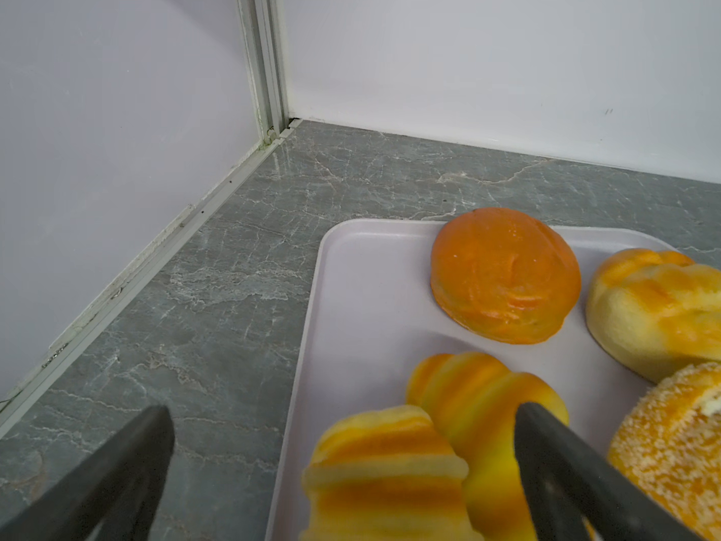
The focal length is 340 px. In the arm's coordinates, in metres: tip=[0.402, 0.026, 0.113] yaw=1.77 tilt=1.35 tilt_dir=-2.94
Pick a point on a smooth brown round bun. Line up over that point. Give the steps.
Smooth brown round bun: pixel (504, 265)
Spot straight below the gripper: (336, 492)
Gap right in the image ≈ 0.102 m
Gap up in the image ≈ 0.104 m
Image right, in the arm's axes = (cos(yaw), sin(yaw)) = (cos(1.77), sin(1.77)) = (-0.198, 0.980)
Image up, in the arm's axes = (-sin(yaw), cos(yaw)) = (-0.980, -0.198)
Move = gap right * image right + gap up * image up = 0.102 * (-0.198, 0.980) + 0.104 * (-0.980, -0.198) = (-0.122, 0.079) m
Target = tip + move = (0.402, 0.026) + (-0.122, 0.079) = (0.280, 0.105) m
Distance to move = sqrt((-0.122)^2 + 0.079^2) = 0.145 m
Lined up before moving (within 0.02 m)? 0.145 >= 0.02, so no
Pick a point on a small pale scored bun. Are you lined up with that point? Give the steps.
Small pale scored bun: pixel (673, 315)
Spot straight below the gripper: (336, 492)
Gap right in the image ≈ 0.181 m
Gap up in the image ≈ 0.072 m
Image right, in the arm's axes = (cos(yaw), sin(yaw)) = (cos(1.77), sin(1.77)) = (-0.198, 0.980)
Image up, in the arm's axes = (-sin(yaw), cos(yaw)) = (-0.980, -0.198)
Move = gap right * image right + gap up * image up = 0.181 * (-0.198, 0.980) + 0.072 * (-0.980, -0.198) = (-0.106, 0.163) m
Target = tip + move = (0.402, 0.026) + (-0.106, 0.163) = (0.296, 0.189) m
Distance to move = sqrt((-0.106)^2 + 0.163^2) = 0.194 m
Lined up (within 0.02 m)? 0.194 >= 0.02, so no
